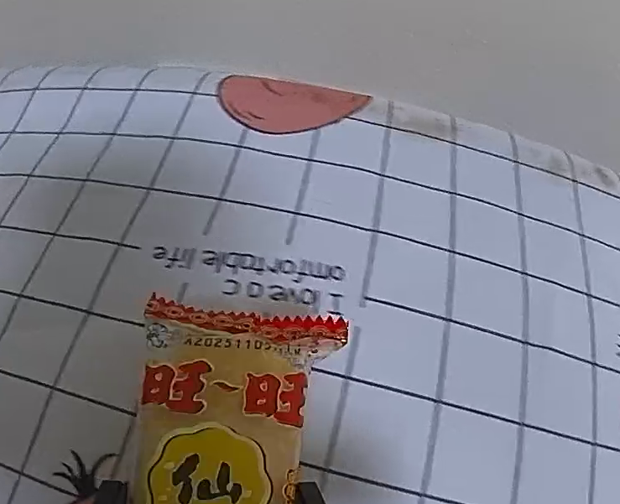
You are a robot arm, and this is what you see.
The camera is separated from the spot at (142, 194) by 194 mm.
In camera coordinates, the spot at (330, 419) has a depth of 145 mm.
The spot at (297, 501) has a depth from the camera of 103 mm.
